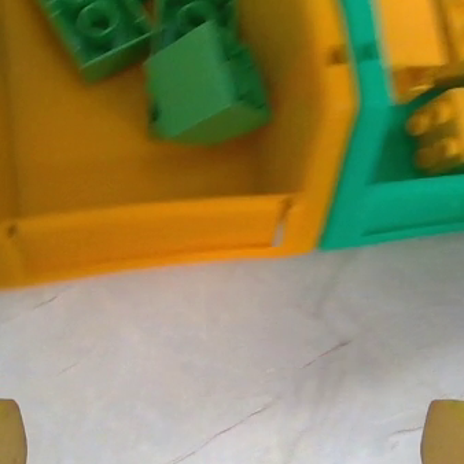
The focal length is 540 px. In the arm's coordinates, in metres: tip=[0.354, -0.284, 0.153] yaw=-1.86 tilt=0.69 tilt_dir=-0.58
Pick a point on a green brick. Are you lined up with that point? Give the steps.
Green brick: pixel (205, 80)
Where the gripper would land if it went straight down: (146, 378)
Gap right in the picture ~ 0.013 m
Gap up in the picture ~ 0.105 m
Picture right, in the arm's axes = (cos(yaw), sin(yaw)) = (cos(-1.86), sin(-1.86)) = (-0.285, -0.958)
Picture up, in the arm's axes = (-sin(yaw), cos(yaw)) = (0.958, -0.285)
Move = gap right * picture right + gap up * picture up = 0.013 * (-0.285, -0.958) + 0.105 * (0.958, -0.285) = (0.097, -0.042) m
Target = tip + move = (0.354, -0.284) + (0.097, -0.042) = (0.451, -0.326) m
Distance to move = sqrt(0.097**2 + (-0.042)**2) = 0.106 m
Lined up (within 0.02 m)? 0.106 >= 0.02, so no
